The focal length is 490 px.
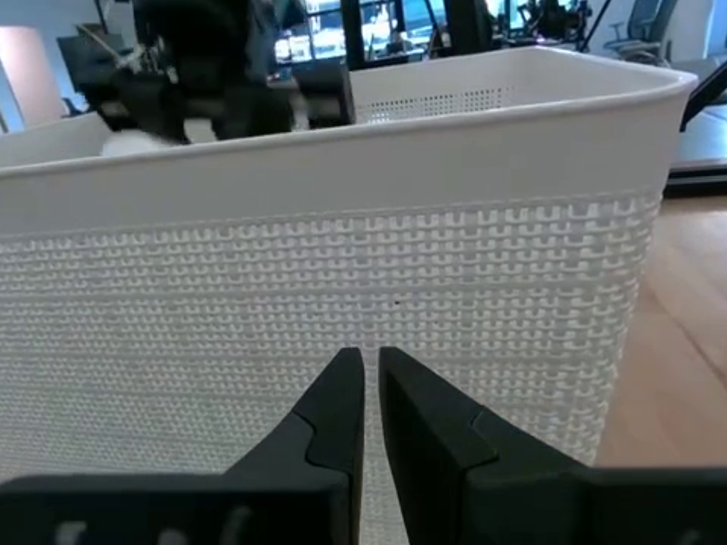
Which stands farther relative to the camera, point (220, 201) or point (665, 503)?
point (220, 201)

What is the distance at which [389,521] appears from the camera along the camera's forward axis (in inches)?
7.90

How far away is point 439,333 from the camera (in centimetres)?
14.9

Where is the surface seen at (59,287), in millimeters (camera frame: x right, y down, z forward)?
(-106, 5, 162)

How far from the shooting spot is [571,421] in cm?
16.0

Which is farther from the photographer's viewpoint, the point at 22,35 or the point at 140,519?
the point at 22,35

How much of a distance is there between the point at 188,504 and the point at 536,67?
346mm

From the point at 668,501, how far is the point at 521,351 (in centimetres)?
11.4

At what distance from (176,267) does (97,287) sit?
0.110 feet

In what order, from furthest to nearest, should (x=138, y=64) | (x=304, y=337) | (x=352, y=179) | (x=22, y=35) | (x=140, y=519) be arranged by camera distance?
(x=22, y=35)
(x=138, y=64)
(x=304, y=337)
(x=352, y=179)
(x=140, y=519)

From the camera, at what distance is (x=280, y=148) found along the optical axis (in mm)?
127

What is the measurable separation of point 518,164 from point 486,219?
1.6cm

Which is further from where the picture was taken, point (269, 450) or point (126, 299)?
point (126, 299)

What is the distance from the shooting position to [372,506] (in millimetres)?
196

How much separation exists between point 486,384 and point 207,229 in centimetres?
9.8

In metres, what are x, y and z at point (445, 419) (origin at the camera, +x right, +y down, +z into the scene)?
(0.012, 0.021, 0.072)

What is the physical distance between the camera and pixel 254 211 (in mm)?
137

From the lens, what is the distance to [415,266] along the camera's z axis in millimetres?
139

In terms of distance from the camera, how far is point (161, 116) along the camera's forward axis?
0.966 ft

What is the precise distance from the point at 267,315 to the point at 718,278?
0.463 metres

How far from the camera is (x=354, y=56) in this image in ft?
3.953

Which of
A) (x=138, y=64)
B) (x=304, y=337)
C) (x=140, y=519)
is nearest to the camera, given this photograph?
(x=140, y=519)

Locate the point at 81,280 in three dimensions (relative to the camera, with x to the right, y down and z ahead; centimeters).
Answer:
(-9.6, 0.3, 15.9)
